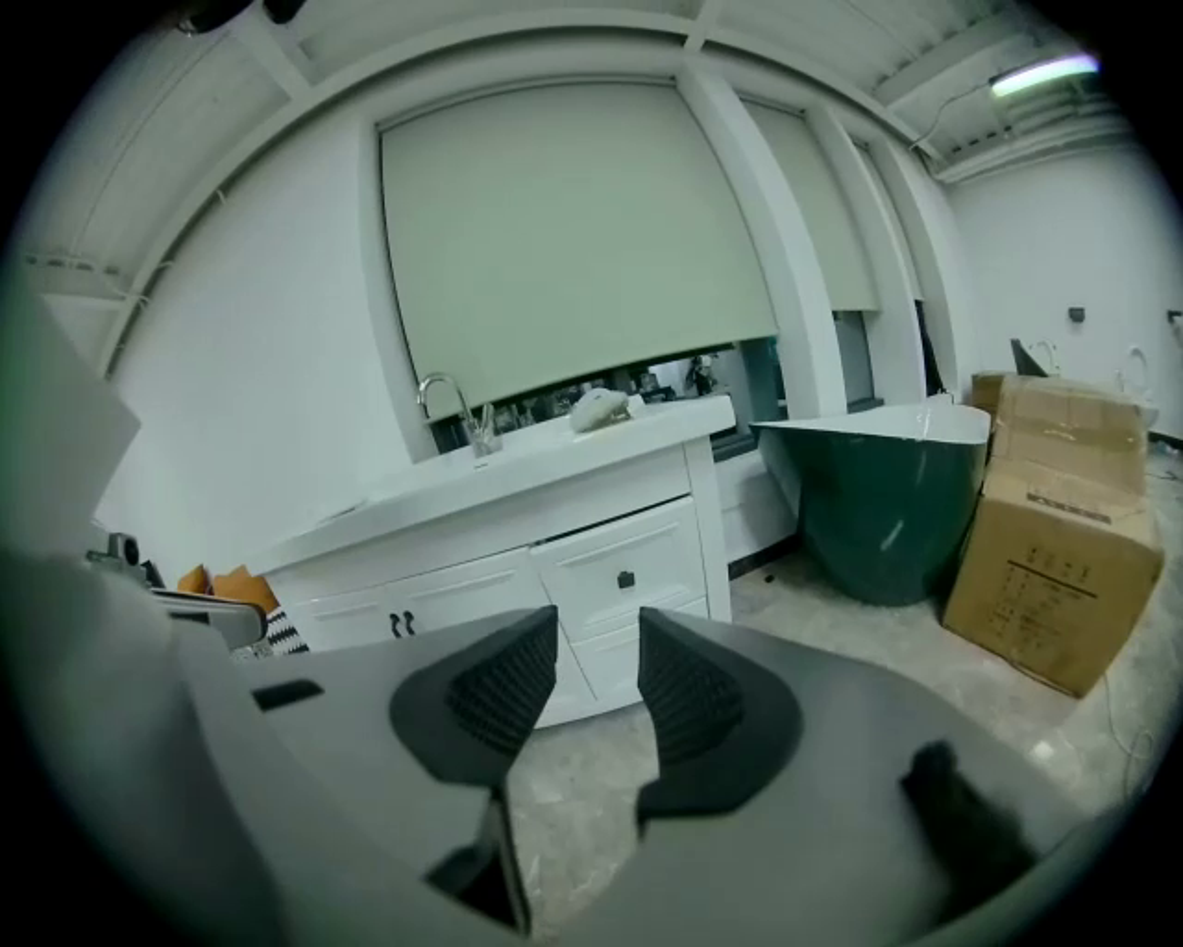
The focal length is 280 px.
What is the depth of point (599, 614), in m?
0.495
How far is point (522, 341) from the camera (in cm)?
98.6
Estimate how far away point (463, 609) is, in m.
0.463
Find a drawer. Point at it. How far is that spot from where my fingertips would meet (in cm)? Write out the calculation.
Where the fingertips would meet: pixel (577, 604), depth ≈ 10.7 cm
Drawer: pixel (610, 570), depth ≈ 47.6 cm
Forward = object depth − fingertip depth = 47.6 − 10.7 = 36.9 cm
Right of the fingertips ≈ 3.5 cm
Down from the fingertips ≈ 11.9 cm
Straight-line distance = √(forward² + right² + down²) = √(36.9² + 3.5² + 11.9²) = 38.9 cm
